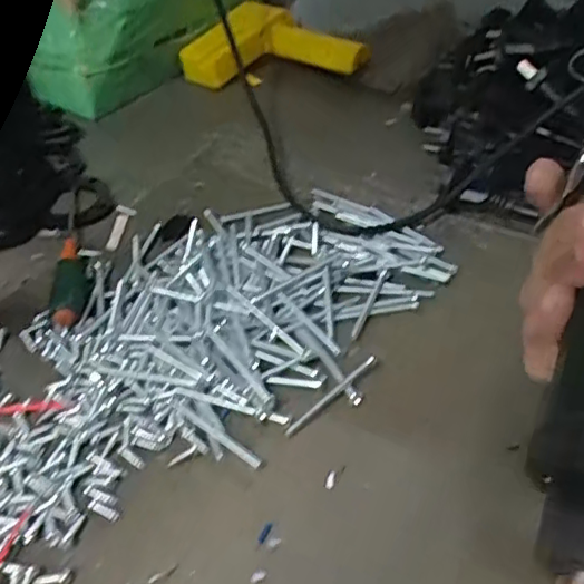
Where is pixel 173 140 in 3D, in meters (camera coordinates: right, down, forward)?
(-0.095, -0.121, 0.529)

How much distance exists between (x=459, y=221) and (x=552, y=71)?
0.448 feet

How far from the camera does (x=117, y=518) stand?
273 millimetres

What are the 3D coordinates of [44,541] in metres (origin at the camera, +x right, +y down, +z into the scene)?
(-0.099, 0.099, 0.264)

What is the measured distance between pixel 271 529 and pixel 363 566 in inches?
1.54

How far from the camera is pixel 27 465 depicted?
29.1cm

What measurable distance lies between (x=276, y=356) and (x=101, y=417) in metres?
0.089

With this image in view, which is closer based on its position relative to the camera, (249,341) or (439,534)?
(439,534)

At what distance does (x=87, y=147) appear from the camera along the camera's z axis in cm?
51.1

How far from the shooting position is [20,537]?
265mm

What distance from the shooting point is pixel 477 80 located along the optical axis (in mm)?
504

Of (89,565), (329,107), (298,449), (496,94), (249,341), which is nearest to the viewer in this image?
(89,565)

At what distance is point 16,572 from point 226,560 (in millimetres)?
81

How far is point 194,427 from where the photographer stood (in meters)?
0.304

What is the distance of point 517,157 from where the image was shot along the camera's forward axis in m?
0.434

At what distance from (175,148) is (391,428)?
30.9cm

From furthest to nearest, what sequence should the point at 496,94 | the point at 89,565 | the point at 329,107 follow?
1. the point at 329,107
2. the point at 496,94
3. the point at 89,565

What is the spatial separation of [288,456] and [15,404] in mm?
133

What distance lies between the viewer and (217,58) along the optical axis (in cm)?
57.7

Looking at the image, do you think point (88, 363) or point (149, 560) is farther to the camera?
point (88, 363)

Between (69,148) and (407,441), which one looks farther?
(69,148)

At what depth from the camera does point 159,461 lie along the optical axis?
0.962ft

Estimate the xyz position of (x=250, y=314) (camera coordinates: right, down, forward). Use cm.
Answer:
(-2.2, 1.2, 34.3)
